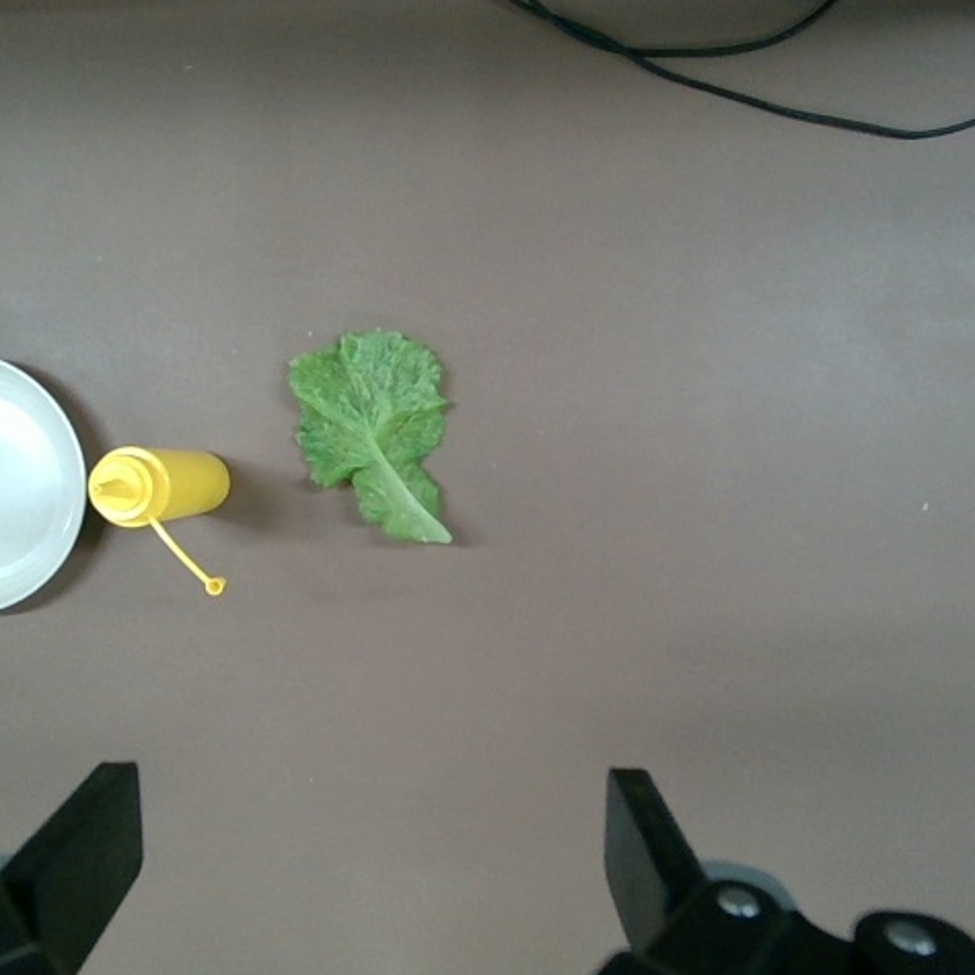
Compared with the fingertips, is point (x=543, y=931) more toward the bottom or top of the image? bottom
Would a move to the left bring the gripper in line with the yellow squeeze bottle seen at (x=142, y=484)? yes
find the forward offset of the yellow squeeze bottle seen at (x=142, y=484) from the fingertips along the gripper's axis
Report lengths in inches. 10.2 inches
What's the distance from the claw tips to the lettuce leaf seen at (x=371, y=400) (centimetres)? 43.9 centimetres
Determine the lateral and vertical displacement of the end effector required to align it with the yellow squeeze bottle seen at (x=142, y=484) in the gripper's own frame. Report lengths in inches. 5.5 inches left; 1.4 inches up
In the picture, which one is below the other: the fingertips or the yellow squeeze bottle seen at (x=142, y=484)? the fingertips
